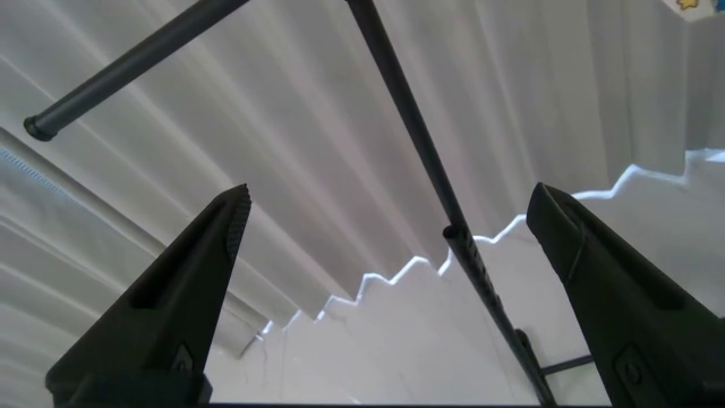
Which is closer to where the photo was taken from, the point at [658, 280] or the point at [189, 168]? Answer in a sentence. Pretty sure it's the point at [658, 280].
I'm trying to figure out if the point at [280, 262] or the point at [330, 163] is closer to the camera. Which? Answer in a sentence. The point at [330, 163] is closest.
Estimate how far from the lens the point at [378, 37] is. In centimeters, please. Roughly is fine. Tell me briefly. 29 cm from the camera.
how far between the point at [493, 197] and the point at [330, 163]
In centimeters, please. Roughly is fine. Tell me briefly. ~57 cm
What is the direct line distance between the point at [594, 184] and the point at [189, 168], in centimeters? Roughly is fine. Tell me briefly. Around 126 cm.
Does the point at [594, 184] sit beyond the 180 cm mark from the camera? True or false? false
